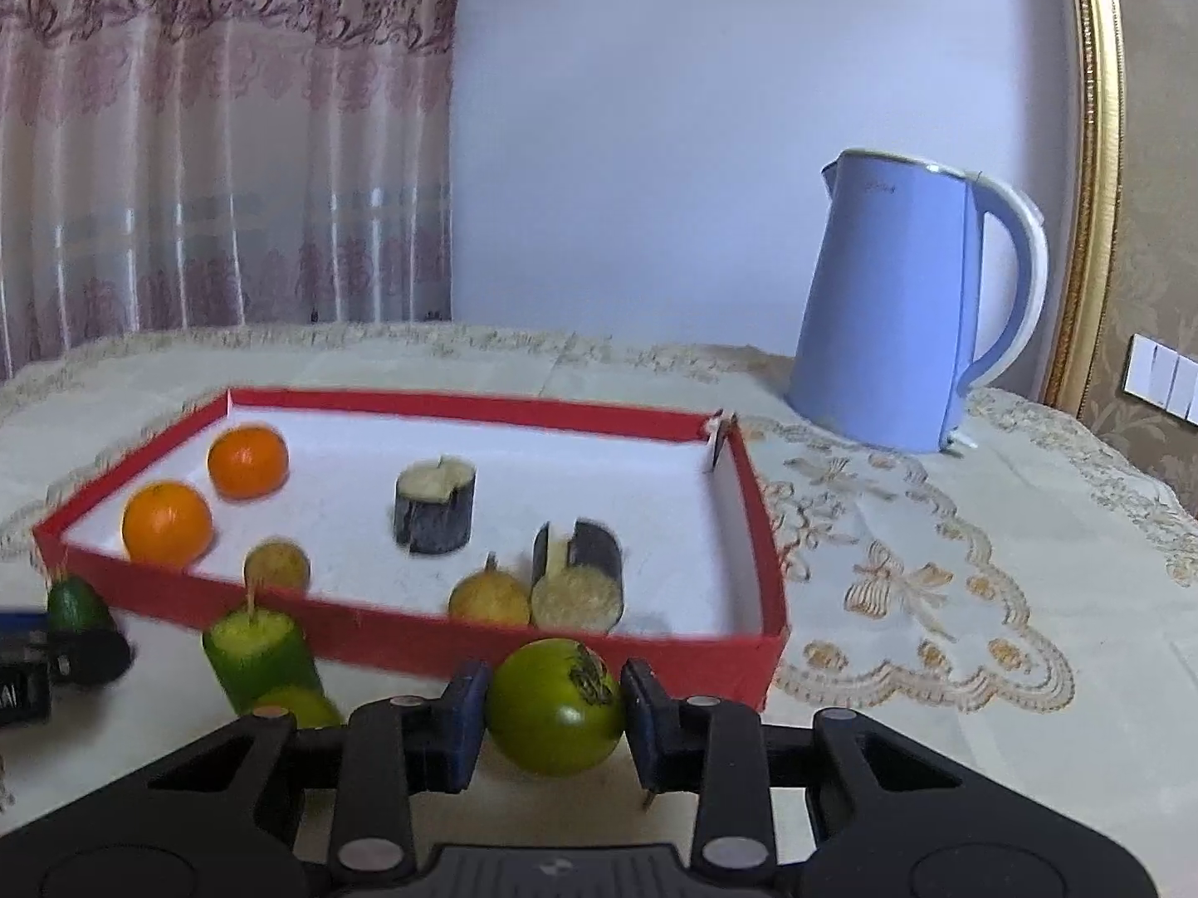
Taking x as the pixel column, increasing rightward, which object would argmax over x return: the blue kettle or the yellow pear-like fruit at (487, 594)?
the blue kettle
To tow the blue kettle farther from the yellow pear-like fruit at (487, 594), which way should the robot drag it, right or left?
right
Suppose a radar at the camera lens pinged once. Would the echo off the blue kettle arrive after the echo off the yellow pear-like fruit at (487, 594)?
yes
